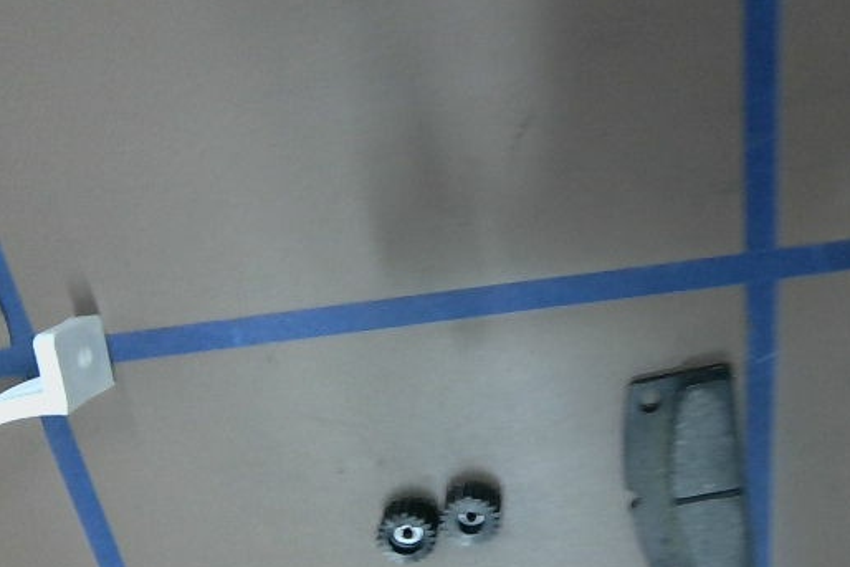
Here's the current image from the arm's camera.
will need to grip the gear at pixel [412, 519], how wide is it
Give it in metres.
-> 0.020 m.
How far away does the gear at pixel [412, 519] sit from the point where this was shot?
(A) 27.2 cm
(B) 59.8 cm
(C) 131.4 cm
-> (A)
